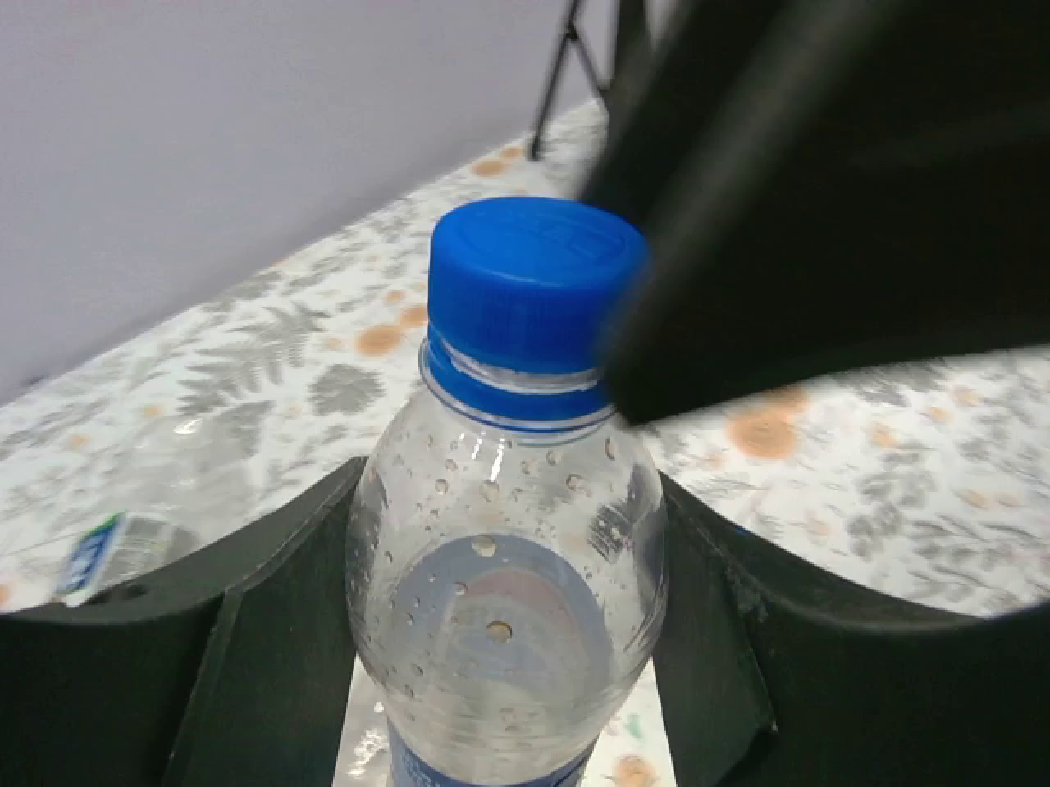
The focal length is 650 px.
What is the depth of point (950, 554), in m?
0.373
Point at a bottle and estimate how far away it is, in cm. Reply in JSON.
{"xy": [509, 581], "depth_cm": 9.4}
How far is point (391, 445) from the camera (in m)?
0.106
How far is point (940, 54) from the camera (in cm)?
5.4
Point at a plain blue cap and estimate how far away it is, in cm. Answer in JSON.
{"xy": [530, 271], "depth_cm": 7.6}
